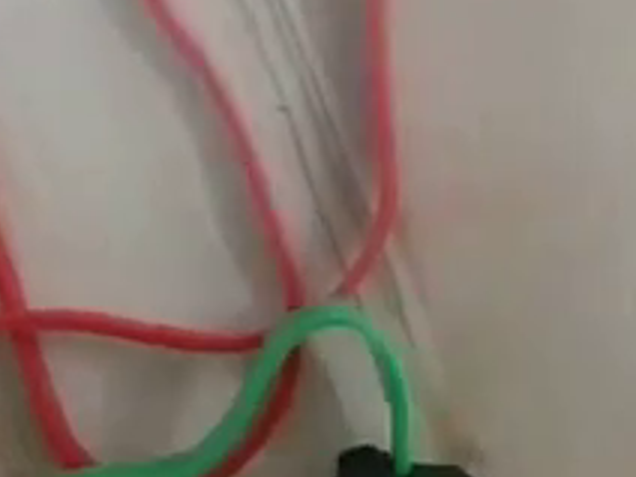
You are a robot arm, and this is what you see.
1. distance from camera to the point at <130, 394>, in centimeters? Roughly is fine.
The point at <130, 394> lies at roughly 10 cm from the camera.
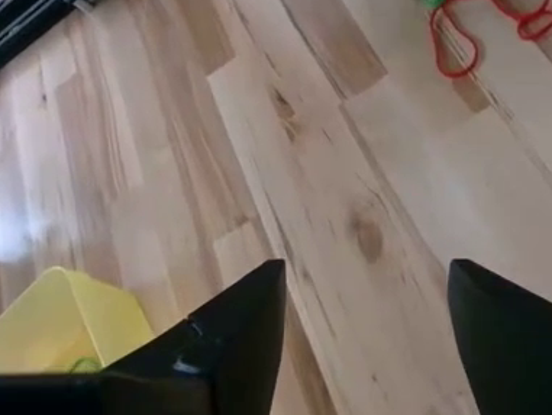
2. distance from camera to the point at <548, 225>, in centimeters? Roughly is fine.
The point at <548, 225> lies at roughly 25 cm from the camera.
